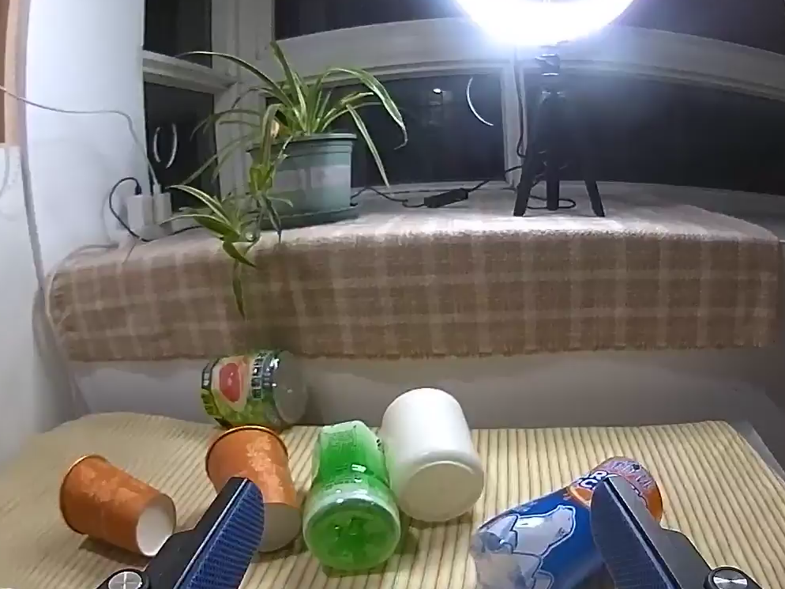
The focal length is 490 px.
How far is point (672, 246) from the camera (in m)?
0.442
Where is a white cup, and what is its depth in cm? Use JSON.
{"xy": [433, 454], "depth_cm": 33.4}
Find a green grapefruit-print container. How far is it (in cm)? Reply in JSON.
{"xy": [252, 389], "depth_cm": 46.7}
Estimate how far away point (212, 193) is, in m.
1.133
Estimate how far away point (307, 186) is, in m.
0.580
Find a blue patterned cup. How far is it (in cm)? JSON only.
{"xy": [544, 549], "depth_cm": 24.9}
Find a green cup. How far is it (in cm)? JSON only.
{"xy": [352, 506], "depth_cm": 29.5}
